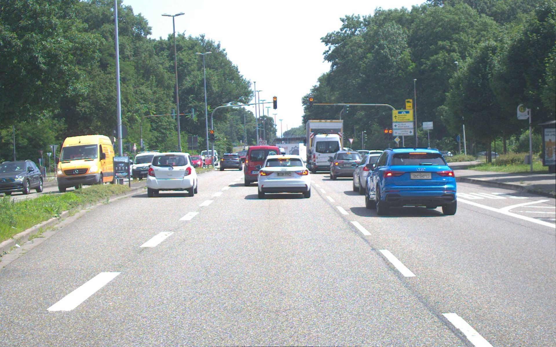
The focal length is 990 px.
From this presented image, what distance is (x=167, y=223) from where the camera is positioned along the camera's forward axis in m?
20.7

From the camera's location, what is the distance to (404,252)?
14.7m

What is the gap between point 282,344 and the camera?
7739mm

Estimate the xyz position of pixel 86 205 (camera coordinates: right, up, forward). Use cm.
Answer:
(-493, -92, 2582)

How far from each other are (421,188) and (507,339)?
566 inches

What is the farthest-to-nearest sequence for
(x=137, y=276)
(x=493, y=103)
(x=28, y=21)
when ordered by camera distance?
(x=493, y=103), (x=28, y=21), (x=137, y=276)

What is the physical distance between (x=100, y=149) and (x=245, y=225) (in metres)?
29.2

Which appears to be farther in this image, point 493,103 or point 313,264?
point 493,103

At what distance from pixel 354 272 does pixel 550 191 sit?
859 inches

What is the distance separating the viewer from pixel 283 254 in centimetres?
1460

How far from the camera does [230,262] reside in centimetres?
1356

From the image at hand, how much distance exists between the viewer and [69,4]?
2415 inches

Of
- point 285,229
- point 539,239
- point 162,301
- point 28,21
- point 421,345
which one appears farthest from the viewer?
point 28,21

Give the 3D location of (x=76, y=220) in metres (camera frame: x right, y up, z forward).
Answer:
(-4.38, -1.11, 21.81)

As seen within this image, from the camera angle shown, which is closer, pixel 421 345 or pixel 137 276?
pixel 421 345

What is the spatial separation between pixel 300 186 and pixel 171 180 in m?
4.67

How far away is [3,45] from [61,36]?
684cm

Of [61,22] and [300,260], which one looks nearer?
[300,260]

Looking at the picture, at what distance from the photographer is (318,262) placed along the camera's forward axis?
1347 centimetres

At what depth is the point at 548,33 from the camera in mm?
47545

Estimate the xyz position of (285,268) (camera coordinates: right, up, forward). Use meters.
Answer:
(0.12, -1.26, 12.78)

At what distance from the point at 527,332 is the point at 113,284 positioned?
16.5 ft

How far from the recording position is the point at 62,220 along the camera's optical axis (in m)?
21.3
